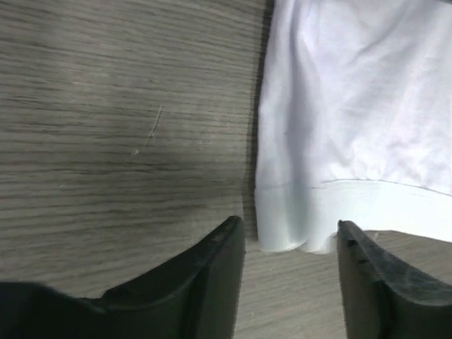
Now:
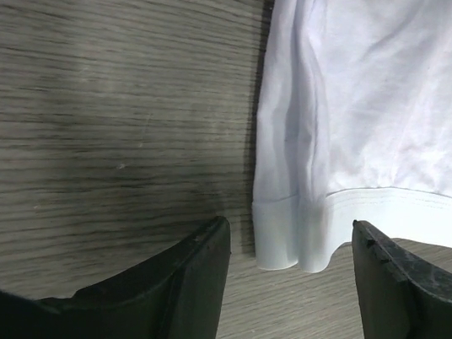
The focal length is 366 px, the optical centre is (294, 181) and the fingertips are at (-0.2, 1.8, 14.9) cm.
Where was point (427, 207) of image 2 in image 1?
[415, 200]
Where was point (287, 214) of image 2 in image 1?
[287, 200]
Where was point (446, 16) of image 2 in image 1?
[426, 25]
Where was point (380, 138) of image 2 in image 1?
[369, 134]
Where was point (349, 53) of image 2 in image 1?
[340, 57]
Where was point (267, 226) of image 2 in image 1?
[269, 211]
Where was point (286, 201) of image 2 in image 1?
[286, 188]
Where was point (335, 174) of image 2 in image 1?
[329, 165]
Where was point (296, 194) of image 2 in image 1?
[296, 182]
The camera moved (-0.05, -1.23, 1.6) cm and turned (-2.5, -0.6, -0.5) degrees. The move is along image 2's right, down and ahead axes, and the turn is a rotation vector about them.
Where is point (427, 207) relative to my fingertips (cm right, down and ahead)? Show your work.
Match in image 1: (415, 200)
Lens distortion: small
Without the rotation = (415, 200) rotated by (2.5, 0.6, 0.5) degrees = (419, 185)
Parallax in y = 185 - 207 = -22 px
Pixels from centre = 185 - 181 = 4 px
Depth = (focal length * move down - pixels from centre * move ahead) / parallax = (366 * (-1.23) - 4 * 1.6) / (-22) = (-450.18 - 6.4) / (-22) = -456.58 / (-22) = 20.8 cm
Right of the camera = (x - centre x) * depth / focal length = (427 - 294) * 20.8 / 366 = 7.6 cm
Down from the camera = (y - centre y) * depth / focal length = (207 - 181) * 20.8 / 366 = 1.5 cm
From the fingertips = (right, down, depth) - fingertips = (7.6, 1.5, 20.8) - (-0.2, 1.8, 14.9) = (7.8, -0.3, 5.9) cm
If I closed now, would that point be between the fingertips? no
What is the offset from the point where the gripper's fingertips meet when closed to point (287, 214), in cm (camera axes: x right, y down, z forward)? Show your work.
Match in image 1: (287, 200)
Lens distortion: small
Without the rotation = (287, 200) rotated by (2.5, 0.6, 0.5) degrees = (291, 184)
Parallax in y = 184 - 214 = -30 px
Pixels from centre = 184 - 181 = 3 px
Depth = (focal length * move down - pixels from centre * move ahead) / parallax = (366 * (-1.23) - 3 * 1.6) / (-30) = (-450.18 - 4.8) / (-30) = -454.98 / (-30) = 15.2 cm
Right of the camera = (x - centre x) * depth / focal length = (287 - 294) * 15.2 / 366 = -0.3 cm
Down from the camera = (y - centre y) * depth / focal length = (214 - 181) * 15.2 / 366 = 1.4 cm
From the fingertips = (right, down, depth) - fingertips = (-0.3, 1.4, 15.2) - (-0.2, 1.8, 14.9) = (-0.1, -0.4, 0.3) cm
If I closed now, would that point be between the fingertips? yes
